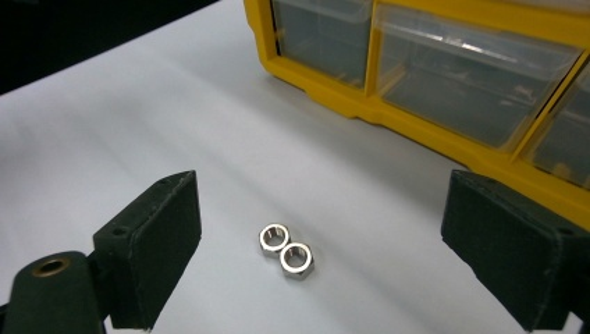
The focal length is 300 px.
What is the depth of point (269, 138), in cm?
28.0
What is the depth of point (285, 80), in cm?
32.2
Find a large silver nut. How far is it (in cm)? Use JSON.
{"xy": [295, 251], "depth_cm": 20.0}
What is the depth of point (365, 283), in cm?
18.6
